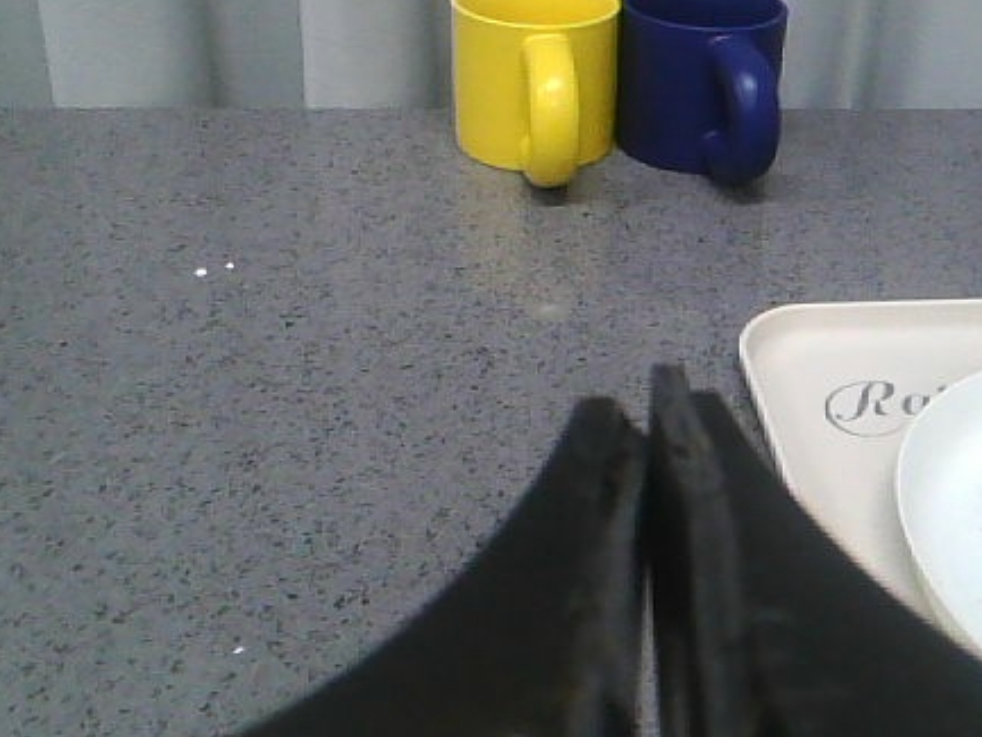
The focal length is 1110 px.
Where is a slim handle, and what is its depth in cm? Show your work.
Position in the image: (740, 150)
Edge pixels: (741, 39), (741, 182)
Apparent size = 182 - 39 = 143 px
Physical size ≈ 7.1 cm
Depth = focal length * physical size / apparent size = 1110 * 7.1 / 143 = 55.1 cm
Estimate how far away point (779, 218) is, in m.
0.548
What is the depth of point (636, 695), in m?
0.086
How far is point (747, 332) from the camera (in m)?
0.435
